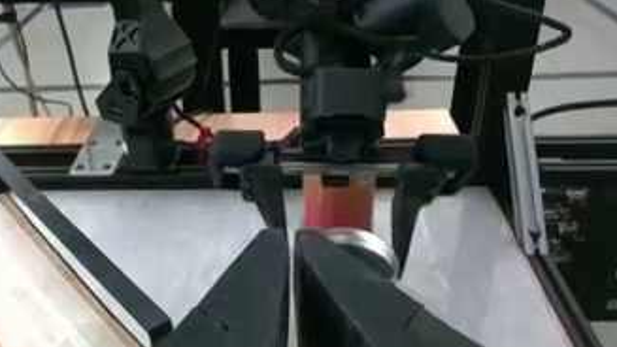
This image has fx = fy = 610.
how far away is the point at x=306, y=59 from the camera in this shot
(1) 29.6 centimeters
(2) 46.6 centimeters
2
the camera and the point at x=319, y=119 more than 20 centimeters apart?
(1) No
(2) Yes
2
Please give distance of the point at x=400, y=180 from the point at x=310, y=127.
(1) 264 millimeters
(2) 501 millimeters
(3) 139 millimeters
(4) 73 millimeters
4
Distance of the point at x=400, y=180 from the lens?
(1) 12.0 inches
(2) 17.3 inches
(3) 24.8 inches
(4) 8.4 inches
2
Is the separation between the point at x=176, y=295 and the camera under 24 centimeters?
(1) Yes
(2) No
2
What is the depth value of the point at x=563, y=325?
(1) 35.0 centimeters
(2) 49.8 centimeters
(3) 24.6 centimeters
2
